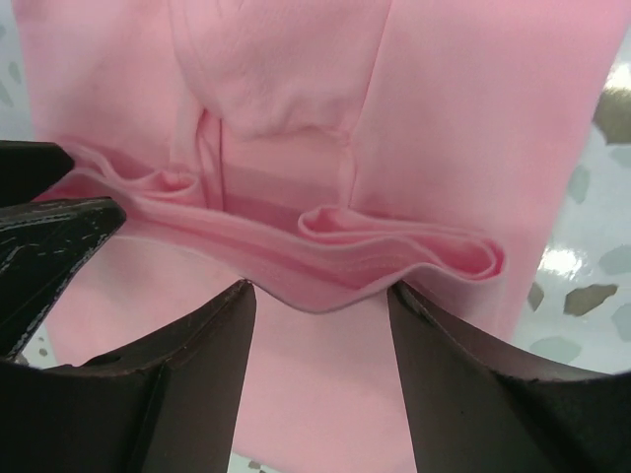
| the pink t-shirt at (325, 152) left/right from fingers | Right 0.1 inches |
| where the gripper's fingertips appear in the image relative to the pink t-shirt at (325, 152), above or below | Below |
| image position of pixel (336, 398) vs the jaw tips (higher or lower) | Lower |
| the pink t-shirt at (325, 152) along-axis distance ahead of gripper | 2.0 inches |
